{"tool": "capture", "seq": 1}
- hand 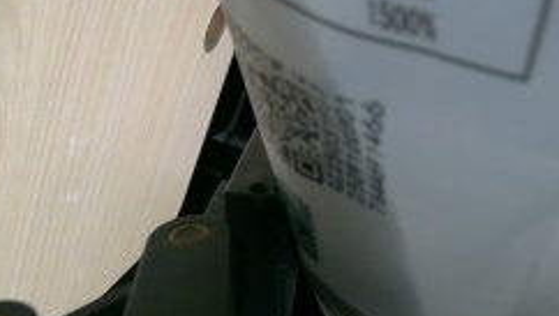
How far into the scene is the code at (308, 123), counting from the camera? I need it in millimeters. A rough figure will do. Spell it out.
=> Sixty millimetres.
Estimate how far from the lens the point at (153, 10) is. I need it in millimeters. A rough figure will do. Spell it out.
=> Three hundred twenty-five millimetres.
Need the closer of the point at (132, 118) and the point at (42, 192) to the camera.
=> The point at (42, 192).
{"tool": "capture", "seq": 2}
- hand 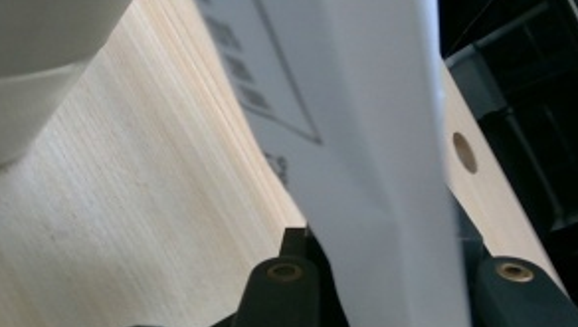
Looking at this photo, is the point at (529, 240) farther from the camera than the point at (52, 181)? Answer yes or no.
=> Yes.
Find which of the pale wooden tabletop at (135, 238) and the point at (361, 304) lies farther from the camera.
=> The pale wooden tabletop at (135, 238).
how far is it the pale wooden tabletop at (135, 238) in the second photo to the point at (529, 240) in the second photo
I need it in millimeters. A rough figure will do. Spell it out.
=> Four hundred sixty-eight millimetres.
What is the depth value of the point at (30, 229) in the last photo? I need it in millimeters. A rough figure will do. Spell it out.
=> One hundred fifty-four millimetres.
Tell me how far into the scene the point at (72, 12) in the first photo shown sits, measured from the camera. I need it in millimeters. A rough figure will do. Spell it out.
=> Two hundred forty-nine millimetres.
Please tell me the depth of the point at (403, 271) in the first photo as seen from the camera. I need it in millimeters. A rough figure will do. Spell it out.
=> Sixty-nine millimetres.
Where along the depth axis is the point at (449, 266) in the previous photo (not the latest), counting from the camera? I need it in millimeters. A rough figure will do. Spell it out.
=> Sixty-four millimetres.
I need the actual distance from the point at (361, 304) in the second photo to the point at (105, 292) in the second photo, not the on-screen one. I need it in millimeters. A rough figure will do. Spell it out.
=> One hundred twenty millimetres.
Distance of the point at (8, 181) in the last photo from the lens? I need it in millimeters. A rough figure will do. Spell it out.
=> One hundred fifty-six millimetres.
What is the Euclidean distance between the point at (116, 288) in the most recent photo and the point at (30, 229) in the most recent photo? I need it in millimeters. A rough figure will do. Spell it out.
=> Thirty-five millimetres.
